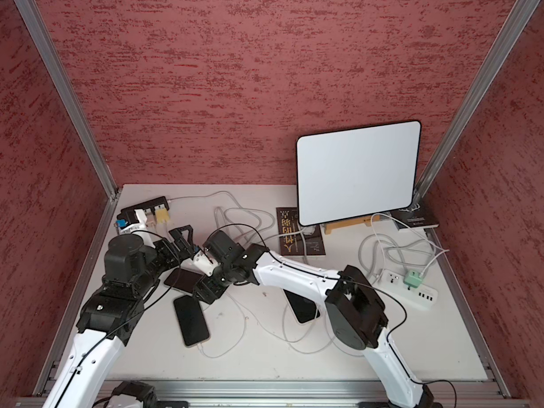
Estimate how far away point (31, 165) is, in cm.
81.7
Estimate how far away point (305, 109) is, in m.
1.006
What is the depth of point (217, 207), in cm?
115.0
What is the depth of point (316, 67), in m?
0.903
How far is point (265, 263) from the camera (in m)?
0.665
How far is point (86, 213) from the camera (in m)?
1.098
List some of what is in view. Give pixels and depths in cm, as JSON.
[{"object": "left phone pink case", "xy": [188, 307], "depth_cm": 92.9}, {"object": "wooden panel stand", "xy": [328, 228], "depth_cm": 108.2}, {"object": "dark book", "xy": [296, 239], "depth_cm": 107.7}]
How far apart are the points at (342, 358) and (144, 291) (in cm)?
55.7
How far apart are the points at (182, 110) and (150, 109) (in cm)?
10.0
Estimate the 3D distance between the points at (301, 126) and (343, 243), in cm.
41.3
